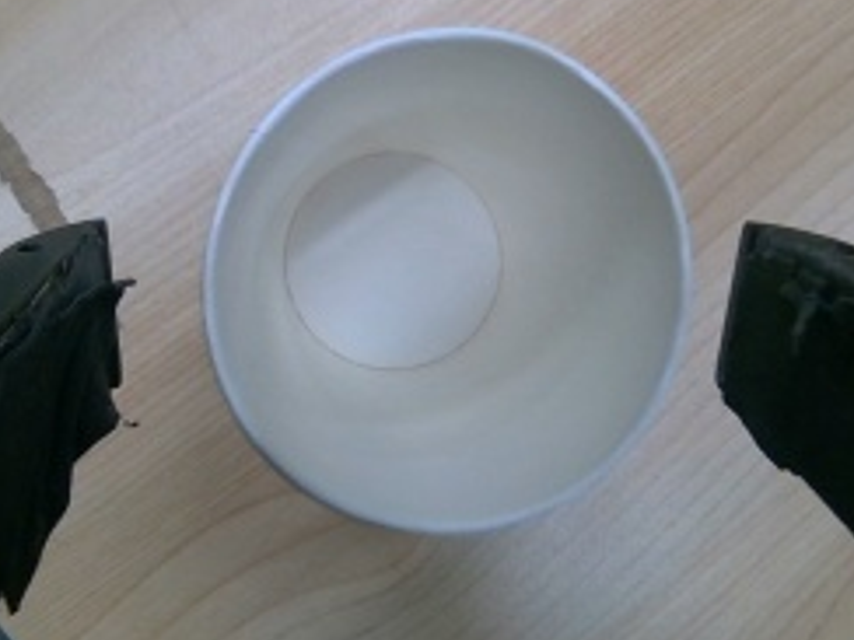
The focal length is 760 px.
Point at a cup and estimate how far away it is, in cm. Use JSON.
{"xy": [449, 267], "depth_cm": 18.6}
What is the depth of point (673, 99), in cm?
19.1
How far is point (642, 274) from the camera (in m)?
0.121
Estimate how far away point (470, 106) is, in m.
0.142
